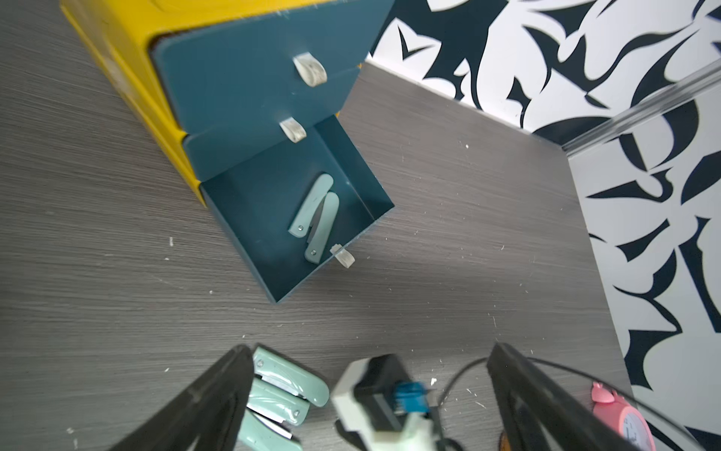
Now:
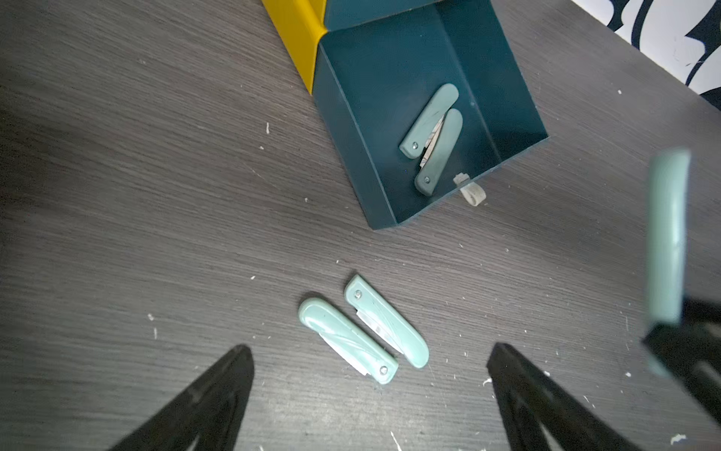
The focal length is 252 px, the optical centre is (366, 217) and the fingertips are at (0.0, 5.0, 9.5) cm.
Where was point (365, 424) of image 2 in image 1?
out of view
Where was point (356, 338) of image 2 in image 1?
[270, 394]
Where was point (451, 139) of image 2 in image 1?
[331, 216]
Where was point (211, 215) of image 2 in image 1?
[123, 327]
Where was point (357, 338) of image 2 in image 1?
[271, 394]
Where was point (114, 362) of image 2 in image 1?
out of view
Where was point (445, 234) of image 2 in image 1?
[336, 290]
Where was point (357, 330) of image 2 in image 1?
[270, 388]
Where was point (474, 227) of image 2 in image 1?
[360, 278]
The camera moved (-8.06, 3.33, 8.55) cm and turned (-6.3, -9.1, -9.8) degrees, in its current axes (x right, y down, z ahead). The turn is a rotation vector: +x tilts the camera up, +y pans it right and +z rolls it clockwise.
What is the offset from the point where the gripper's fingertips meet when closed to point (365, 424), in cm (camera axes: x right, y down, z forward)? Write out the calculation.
Match in image 1: out of view, so can't triangulate
Depth by eye ~ 21.0 cm
Right of the camera ~ -0.1 cm
Down from the camera ~ 16.2 cm
From the fingertips = (right, down, depth) - fingertips = (-0.1, 16.2, 21.0) - (0.0, 5.0, 9.5) = (-0.1, 11.2, 11.5) cm
Would the fingertips close on that exact spot? no
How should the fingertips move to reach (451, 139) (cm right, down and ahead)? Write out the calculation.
Match in image 1: (331, 216)
Lens distortion: small
Without the rotation = (331, 216) rotated by (6.3, 9.1, 9.8) degrees = (374, 186)
Disparity in x = 374 - 451 = -77 px
Pixels from centre = 374 - 366 = 8 px
Depth = (focal length * move right - pixels from centre * move ahead) / disparity = (252 * (-8.06) - 8 * 8.55) / (-77) = (-2031.12 - 68.4) / (-77) = -2099.52 / (-77) = 27.3 cm
Right of the camera ~ 9.2 cm
Down from the camera ~ -7.9 cm
From the fingertips = (right, down, depth) - fingertips = (9.2, -7.9, 27.3) - (0.0, 5.0, 9.5) = (9.2, -12.9, 17.8) cm
Would the fingertips close on that exact spot? no
